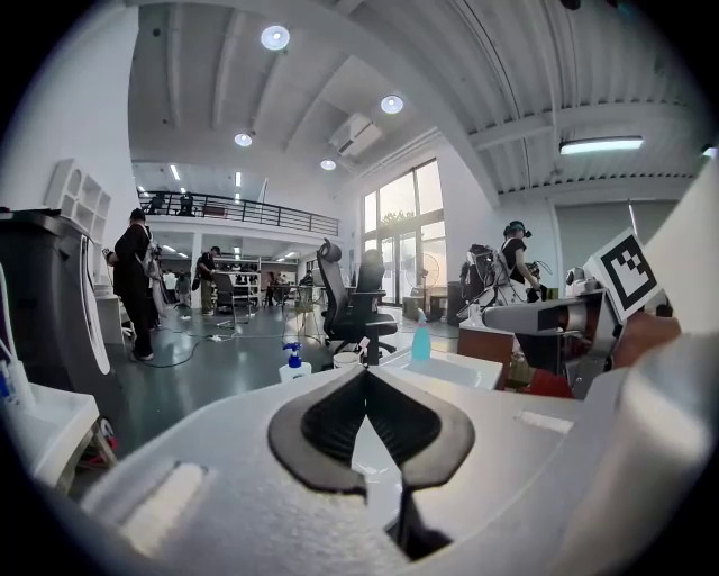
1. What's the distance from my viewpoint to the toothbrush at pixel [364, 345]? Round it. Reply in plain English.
As far as I can tell, the toothbrush at pixel [364, 345] is 0.4 meters from the camera.
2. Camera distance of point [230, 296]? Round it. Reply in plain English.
The camera depth at point [230, 296] is 2.5 meters.
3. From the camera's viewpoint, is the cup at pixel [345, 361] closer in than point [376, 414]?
no
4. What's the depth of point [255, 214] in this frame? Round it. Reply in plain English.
From the lens, point [255, 214] is about 4.9 meters away.
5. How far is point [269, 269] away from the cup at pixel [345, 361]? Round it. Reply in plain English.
The cup at pixel [345, 361] lies at a distance from point [269, 269] of about 6.5 meters.
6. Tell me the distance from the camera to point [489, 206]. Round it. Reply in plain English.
Seen from the camera, point [489, 206] lies at a depth of 2.9 meters.
